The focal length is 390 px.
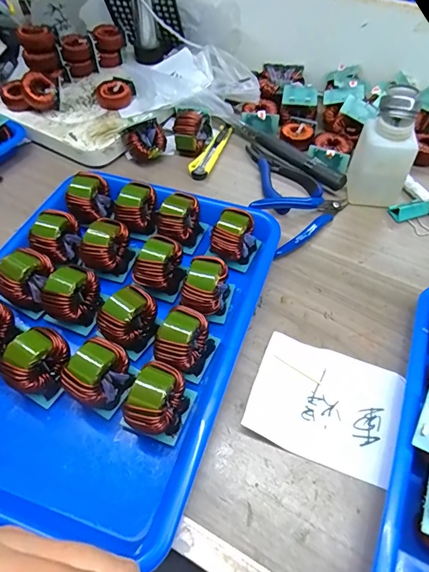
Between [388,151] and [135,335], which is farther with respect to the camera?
[388,151]

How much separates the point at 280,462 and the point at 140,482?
0.104 meters

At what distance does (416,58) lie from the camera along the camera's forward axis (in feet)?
1.649

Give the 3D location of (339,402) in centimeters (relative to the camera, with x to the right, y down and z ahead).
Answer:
(10.3, 9.6, 31.3)

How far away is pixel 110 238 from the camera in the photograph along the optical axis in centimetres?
36.2

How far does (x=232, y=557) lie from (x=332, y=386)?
147mm

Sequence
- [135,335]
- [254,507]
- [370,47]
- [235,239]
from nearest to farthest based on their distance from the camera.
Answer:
[254,507] < [135,335] < [235,239] < [370,47]

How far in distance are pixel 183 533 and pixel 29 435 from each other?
139mm

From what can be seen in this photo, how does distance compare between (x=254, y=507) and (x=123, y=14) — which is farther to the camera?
(x=123, y=14)

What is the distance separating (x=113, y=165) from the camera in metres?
0.510

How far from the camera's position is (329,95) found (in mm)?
516

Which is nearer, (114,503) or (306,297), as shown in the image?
(114,503)

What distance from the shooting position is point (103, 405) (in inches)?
11.87

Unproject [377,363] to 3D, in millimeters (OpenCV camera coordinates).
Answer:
(143, 68, 333)

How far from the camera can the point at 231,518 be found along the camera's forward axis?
26.5 cm

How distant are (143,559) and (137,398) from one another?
95 mm

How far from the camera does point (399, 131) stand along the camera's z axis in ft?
1.297

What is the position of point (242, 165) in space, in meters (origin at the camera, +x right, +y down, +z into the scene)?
(0.037, -0.156, 0.505)

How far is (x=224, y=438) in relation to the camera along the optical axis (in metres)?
0.298

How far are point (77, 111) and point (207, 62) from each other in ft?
0.633

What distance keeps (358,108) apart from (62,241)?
38.7 centimetres

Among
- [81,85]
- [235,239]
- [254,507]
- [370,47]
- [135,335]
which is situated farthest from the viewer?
[81,85]

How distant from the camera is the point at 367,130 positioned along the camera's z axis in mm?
419
